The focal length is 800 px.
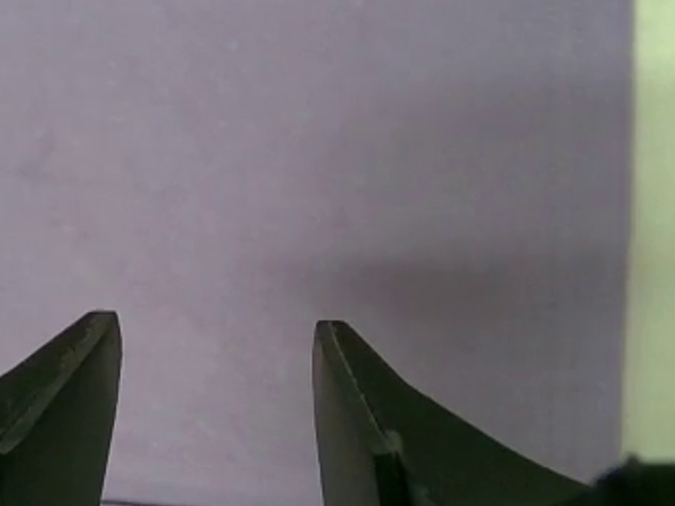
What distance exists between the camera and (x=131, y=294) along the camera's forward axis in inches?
10.25

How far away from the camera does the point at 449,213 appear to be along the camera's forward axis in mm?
235

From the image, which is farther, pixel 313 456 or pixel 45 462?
pixel 313 456

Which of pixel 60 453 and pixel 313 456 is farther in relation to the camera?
pixel 313 456

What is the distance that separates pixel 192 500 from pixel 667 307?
16.9 cm

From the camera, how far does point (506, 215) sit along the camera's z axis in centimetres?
23.3

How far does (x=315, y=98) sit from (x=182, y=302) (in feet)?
0.262

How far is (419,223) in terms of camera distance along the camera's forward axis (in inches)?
9.36

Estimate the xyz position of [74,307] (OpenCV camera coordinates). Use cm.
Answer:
(-9.0, 1.9, 26.5)

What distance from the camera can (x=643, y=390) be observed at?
0.244 m

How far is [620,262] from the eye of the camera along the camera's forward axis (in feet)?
0.763

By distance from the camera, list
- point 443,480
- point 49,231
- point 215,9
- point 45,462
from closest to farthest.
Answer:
1. point 443,480
2. point 45,462
3. point 215,9
4. point 49,231

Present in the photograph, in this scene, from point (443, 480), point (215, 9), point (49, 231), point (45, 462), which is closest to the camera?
point (443, 480)

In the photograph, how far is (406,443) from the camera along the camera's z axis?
3.52 inches

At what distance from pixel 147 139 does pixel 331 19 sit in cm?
6.7

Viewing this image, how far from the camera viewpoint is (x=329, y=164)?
0.775 feet

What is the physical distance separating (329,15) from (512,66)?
5.2 centimetres

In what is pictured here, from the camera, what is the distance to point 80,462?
123 millimetres

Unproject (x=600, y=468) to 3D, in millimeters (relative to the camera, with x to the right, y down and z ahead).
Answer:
(80, 66, 254)

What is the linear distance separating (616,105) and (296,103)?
0.086 m

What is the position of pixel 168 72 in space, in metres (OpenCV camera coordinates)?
(-0.051, -0.054, 0.235)

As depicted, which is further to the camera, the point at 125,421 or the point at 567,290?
the point at 125,421

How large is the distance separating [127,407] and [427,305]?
0.365 ft
